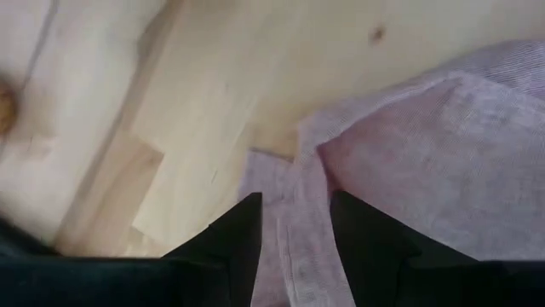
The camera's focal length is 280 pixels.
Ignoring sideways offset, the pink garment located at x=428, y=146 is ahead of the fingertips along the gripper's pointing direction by 8.6 centimetres.
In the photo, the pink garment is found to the right of the gripper.
